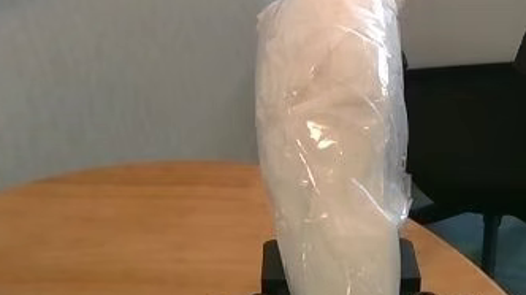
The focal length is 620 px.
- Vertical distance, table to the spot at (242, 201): 0.0 in
